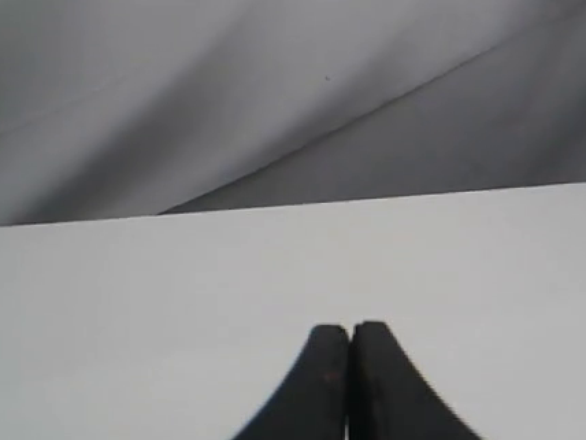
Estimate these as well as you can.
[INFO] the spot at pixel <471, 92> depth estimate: 0.95 m
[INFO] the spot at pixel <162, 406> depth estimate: 0.46 m
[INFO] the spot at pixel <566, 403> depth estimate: 0.44 m
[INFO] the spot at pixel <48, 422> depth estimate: 0.45 m
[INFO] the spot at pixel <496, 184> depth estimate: 1.03 m
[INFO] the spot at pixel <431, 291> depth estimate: 0.56 m
